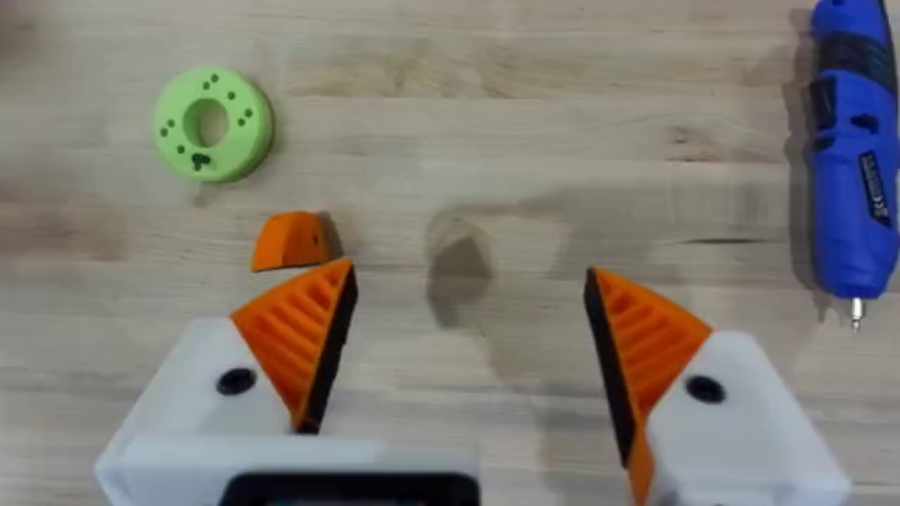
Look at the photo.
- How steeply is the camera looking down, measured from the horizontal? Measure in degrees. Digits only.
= 84
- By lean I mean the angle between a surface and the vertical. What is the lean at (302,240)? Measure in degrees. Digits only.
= 7
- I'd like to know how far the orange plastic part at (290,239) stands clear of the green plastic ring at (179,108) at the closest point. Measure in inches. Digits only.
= 2.3
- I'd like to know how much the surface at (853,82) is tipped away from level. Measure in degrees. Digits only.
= 19
